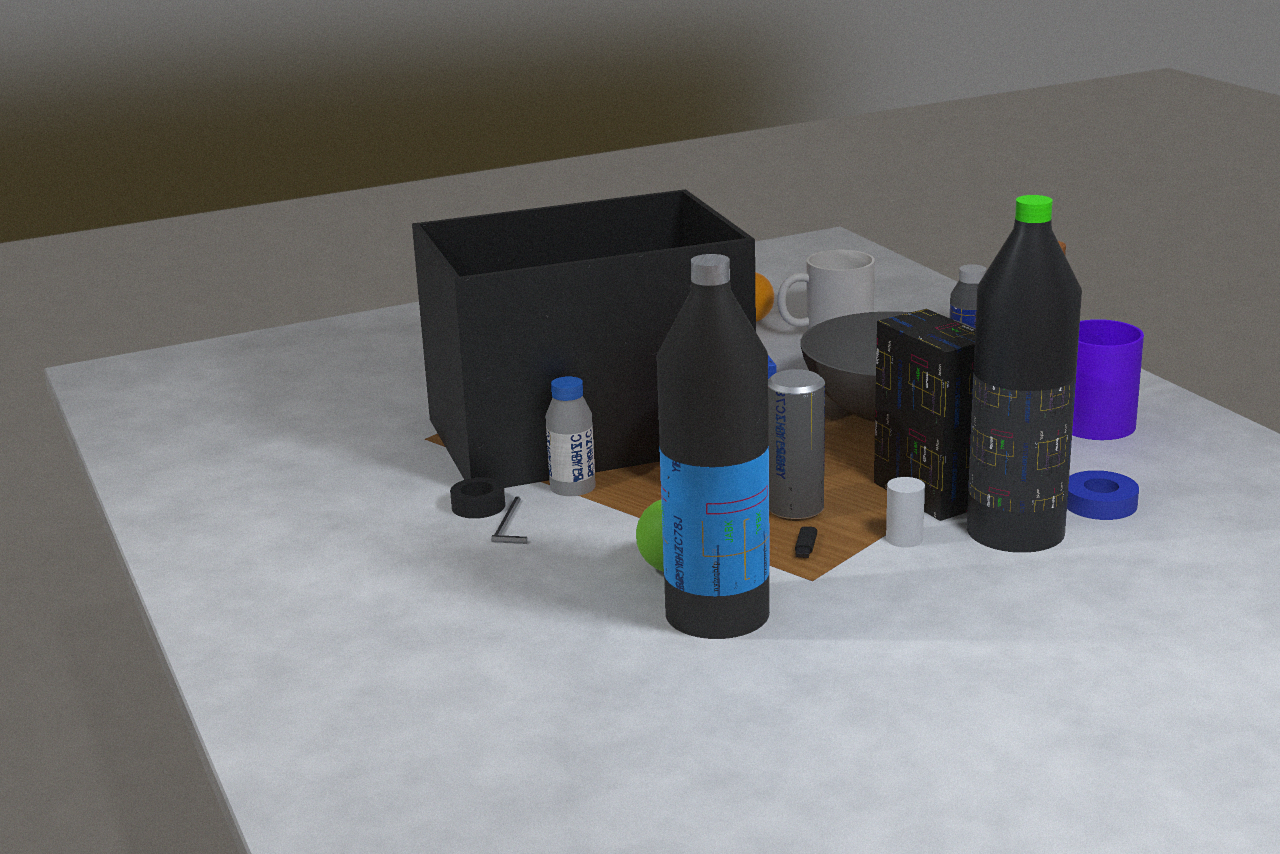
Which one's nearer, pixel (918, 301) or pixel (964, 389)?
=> Pixel (964, 389).
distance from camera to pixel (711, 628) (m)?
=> Its depth is about 1.41 metres.
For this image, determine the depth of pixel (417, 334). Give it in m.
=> Somewhere near 2.11 metres.
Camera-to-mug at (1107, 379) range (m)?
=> The camera is 1.72 metres from the mug at (1107, 379).
